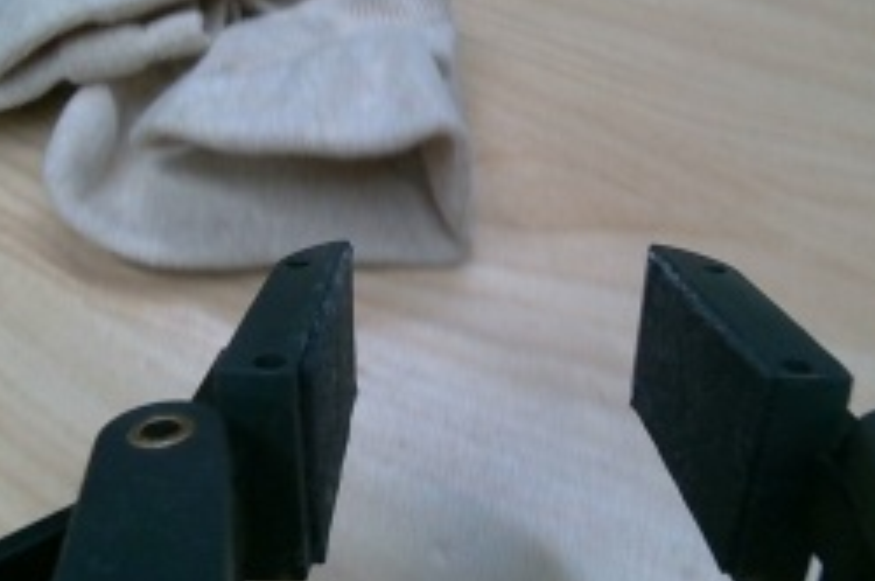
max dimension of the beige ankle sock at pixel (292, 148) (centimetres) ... 8.8
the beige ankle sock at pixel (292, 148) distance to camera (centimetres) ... 15.1
